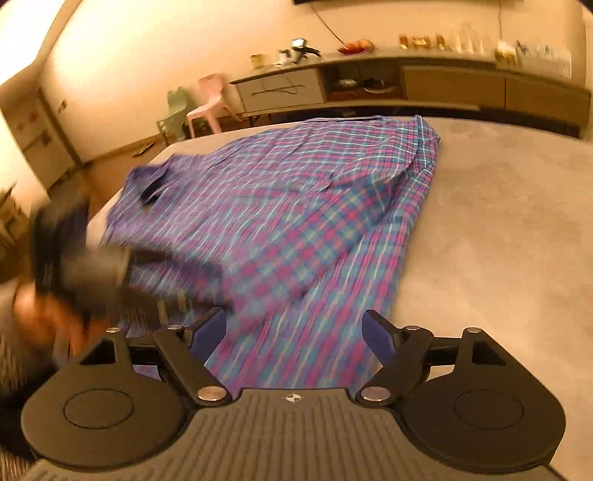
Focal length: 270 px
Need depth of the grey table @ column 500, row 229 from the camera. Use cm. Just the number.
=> 25.7
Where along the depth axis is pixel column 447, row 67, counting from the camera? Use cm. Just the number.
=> 107.7
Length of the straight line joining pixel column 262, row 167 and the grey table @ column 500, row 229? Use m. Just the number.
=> 0.387
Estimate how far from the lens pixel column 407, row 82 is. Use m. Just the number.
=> 1.242
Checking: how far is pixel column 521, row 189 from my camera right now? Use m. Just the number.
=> 0.288
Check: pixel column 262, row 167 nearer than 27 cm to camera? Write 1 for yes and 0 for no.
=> 0
